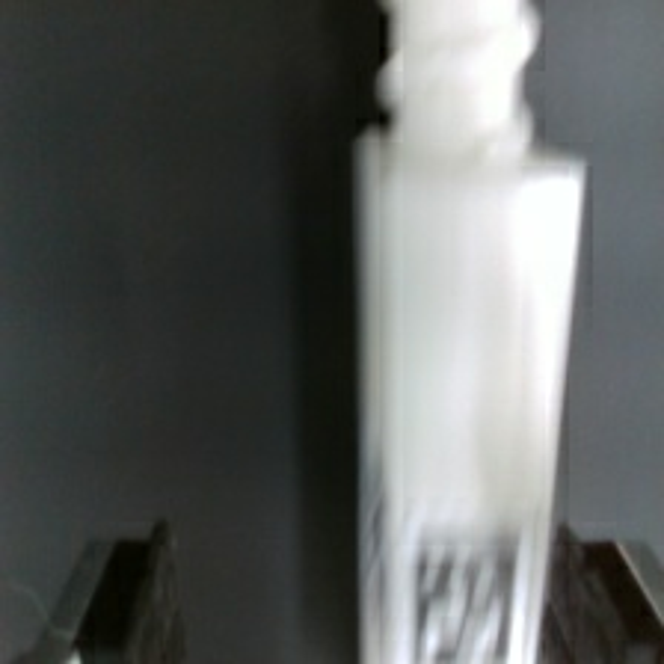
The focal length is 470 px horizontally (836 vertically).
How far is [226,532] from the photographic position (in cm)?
11.5

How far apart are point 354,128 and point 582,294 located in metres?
0.058

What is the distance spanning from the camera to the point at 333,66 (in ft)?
0.326

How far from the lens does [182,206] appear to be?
3.98 inches

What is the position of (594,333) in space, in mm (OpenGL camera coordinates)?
(61, -1, -111)

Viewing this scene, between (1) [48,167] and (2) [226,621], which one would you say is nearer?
(1) [48,167]

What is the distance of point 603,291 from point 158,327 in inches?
4.01

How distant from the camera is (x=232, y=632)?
120 mm

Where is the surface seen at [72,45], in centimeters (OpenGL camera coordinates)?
(-5.3, 3.2, -9.4)

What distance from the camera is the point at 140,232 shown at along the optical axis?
0.332 feet

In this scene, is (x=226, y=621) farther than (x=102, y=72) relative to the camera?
Yes

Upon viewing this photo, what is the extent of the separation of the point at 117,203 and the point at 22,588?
59mm

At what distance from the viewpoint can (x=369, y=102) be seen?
4.00 inches

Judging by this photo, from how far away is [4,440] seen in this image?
0.105 m

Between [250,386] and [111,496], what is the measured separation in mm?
36

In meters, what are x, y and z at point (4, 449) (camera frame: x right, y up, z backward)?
(-0.075, -0.016, -0.106)

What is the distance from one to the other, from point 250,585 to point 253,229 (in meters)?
0.051

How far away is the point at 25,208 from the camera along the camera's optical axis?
98 millimetres

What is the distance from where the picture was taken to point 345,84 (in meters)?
0.100

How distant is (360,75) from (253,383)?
0.046 metres
